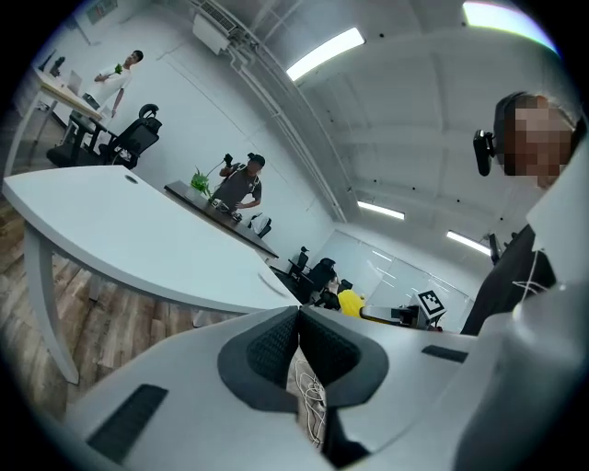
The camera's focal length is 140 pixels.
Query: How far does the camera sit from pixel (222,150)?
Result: 237.8 cm, roughly.
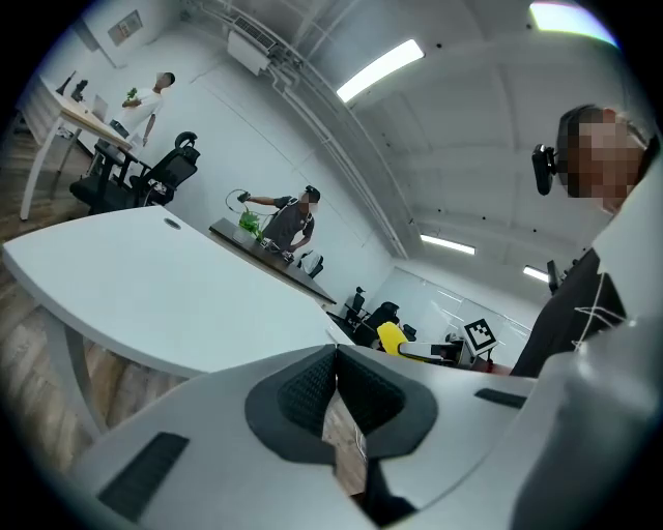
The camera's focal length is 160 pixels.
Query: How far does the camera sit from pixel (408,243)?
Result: 483.1 cm, roughly.
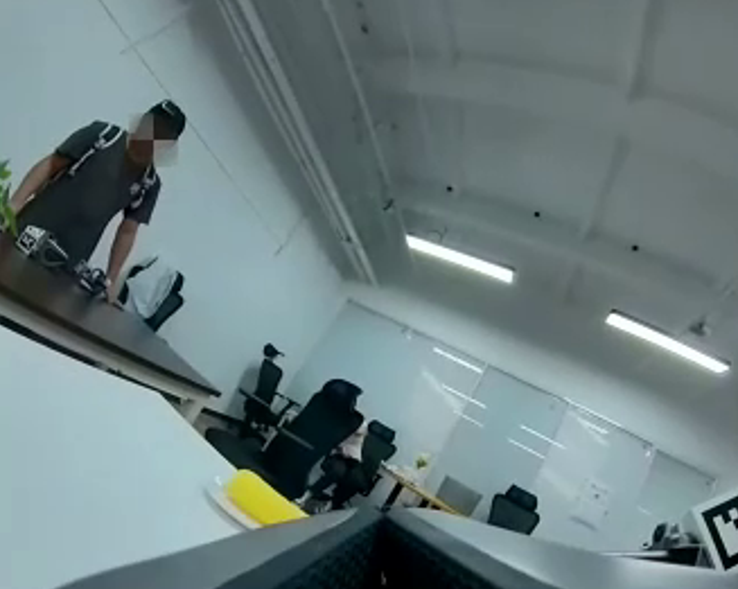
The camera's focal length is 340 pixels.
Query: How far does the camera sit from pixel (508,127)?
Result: 301.8 cm, roughly.
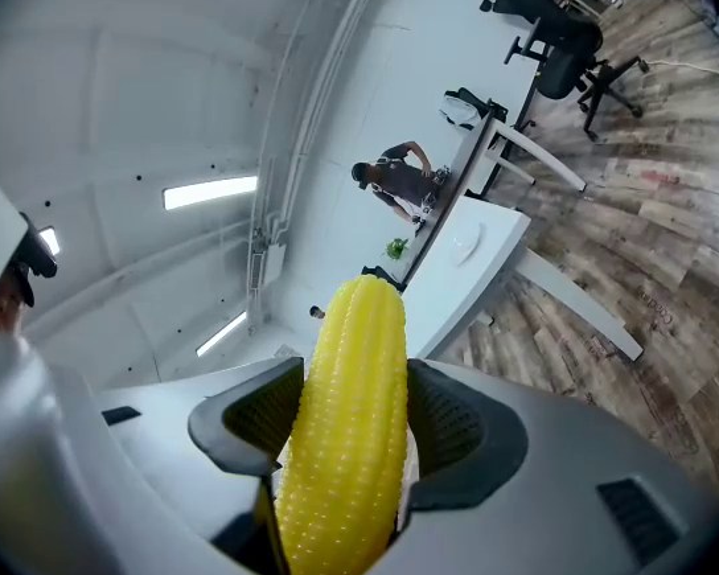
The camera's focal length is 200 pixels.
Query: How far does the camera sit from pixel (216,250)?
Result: 304.1 cm, roughly.
